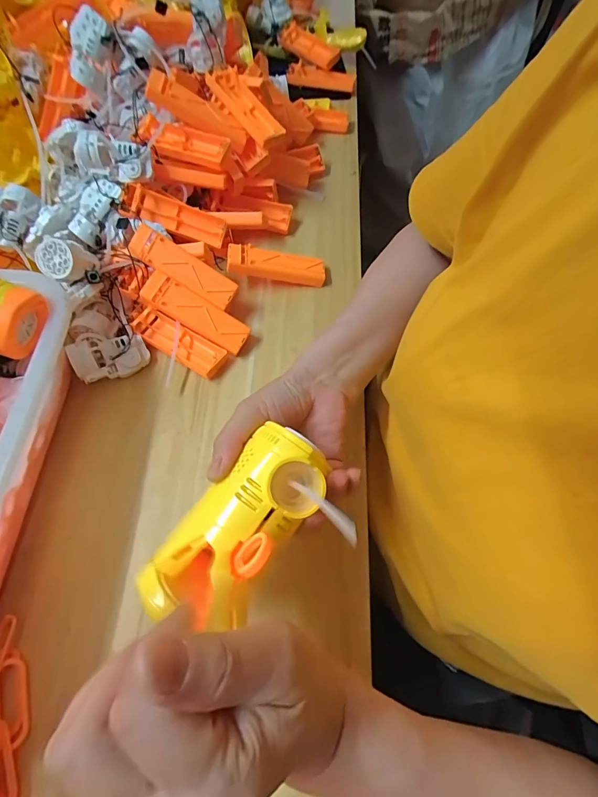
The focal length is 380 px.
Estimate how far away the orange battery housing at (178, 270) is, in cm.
38.4
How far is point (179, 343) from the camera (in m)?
0.38
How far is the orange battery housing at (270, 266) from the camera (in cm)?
42.3
